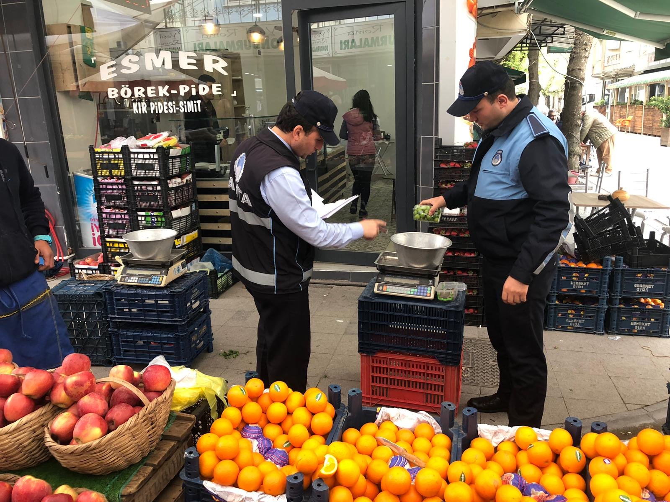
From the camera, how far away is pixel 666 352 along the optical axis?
15.8 feet

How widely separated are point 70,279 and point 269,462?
12.8ft

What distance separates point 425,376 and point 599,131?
892 cm

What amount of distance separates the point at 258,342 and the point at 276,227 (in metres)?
0.91

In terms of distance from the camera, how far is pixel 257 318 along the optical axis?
579cm

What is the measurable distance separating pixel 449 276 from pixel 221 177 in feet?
12.1

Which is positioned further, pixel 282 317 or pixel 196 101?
pixel 196 101

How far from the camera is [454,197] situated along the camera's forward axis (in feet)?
12.1

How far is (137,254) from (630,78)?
38.2 meters

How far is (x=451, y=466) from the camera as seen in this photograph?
6.34 feet

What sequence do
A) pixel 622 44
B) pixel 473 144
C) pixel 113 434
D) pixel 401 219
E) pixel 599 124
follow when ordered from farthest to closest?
pixel 622 44, pixel 599 124, pixel 401 219, pixel 473 144, pixel 113 434

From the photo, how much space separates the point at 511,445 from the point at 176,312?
3.13 meters

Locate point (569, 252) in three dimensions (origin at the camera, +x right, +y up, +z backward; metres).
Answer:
(2.56, -0.01, -5.40)

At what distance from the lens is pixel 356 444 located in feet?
7.14

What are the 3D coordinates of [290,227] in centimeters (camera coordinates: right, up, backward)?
(-26, 14, -288)

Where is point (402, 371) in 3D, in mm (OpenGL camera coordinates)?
(512, -915, -3758)

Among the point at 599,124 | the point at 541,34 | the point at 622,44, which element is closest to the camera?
the point at 599,124

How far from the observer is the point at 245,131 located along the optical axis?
23.6 ft

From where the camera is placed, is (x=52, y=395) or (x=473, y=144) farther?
(x=473, y=144)

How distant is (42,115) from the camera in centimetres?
720

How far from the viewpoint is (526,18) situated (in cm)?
1073

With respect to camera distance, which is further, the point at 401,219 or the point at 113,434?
the point at 401,219

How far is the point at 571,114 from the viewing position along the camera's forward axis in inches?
491
